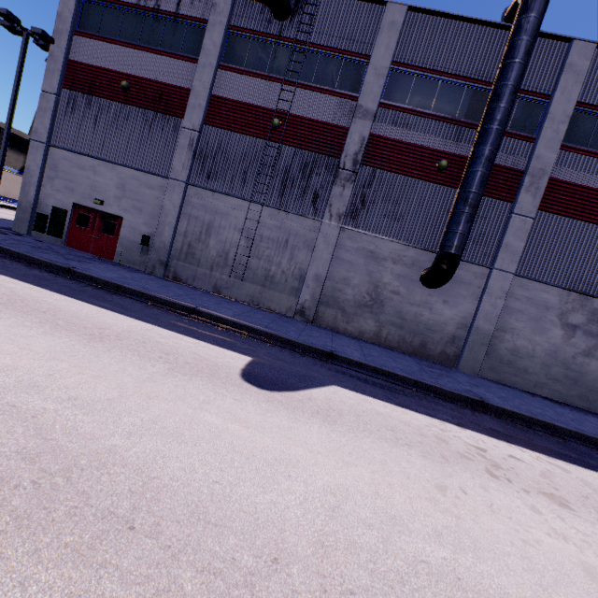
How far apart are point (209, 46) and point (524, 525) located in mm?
19882

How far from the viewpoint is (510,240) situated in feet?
43.6

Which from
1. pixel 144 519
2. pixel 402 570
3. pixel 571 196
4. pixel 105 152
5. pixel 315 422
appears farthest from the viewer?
pixel 105 152

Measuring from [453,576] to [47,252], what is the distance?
16.3 meters

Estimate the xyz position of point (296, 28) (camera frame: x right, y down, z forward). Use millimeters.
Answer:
(-110, -12729, 14070)

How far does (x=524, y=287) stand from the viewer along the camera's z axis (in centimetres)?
1353

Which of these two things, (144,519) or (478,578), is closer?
(144,519)

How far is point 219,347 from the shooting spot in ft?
26.2

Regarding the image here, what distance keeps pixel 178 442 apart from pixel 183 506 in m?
1.01

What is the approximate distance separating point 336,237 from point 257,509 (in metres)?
12.3

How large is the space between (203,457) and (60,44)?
71.8 feet

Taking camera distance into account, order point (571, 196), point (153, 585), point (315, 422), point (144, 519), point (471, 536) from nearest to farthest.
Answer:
point (153, 585) → point (144, 519) → point (471, 536) → point (315, 422) → point (571, 196)

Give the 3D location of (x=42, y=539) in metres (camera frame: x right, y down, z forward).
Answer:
(-1.97, 1.85, 2.30)

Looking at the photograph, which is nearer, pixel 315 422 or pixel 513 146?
pixel 315 422

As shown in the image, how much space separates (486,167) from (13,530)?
15089 mm

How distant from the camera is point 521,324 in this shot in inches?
536

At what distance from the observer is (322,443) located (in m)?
4.81

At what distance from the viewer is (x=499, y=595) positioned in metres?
3.00

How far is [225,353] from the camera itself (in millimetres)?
7637

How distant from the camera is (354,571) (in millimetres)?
2797

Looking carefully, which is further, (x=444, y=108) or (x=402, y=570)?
(x=444, y=108)

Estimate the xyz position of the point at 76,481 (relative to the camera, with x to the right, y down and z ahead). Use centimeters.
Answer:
(-214, 175, 287)

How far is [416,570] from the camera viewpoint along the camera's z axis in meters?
3.00
